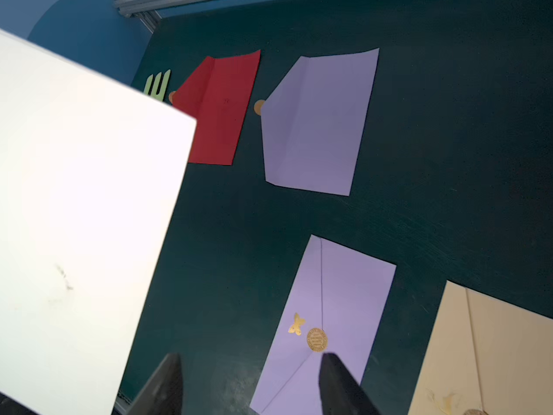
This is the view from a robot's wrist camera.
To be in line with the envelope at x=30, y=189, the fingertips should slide 119 millimeters to the left.
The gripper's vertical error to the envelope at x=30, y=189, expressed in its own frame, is 24 millimeters up.
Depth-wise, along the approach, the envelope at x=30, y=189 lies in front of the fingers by 84 millimeters.
